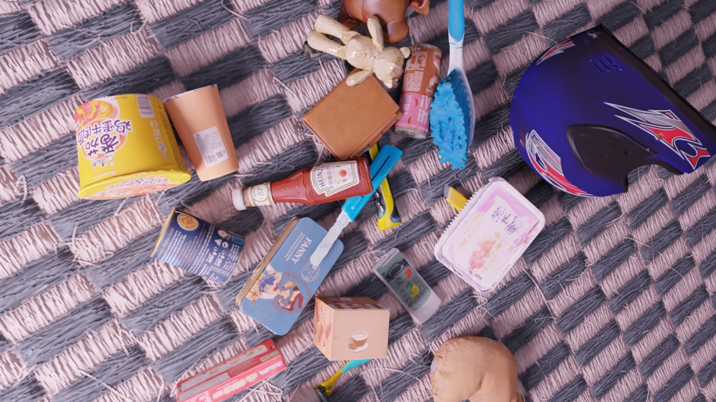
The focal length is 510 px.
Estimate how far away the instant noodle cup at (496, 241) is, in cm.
88.3
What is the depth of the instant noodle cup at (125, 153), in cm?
66.7
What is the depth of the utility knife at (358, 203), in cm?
78.6
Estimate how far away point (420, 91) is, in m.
0.819
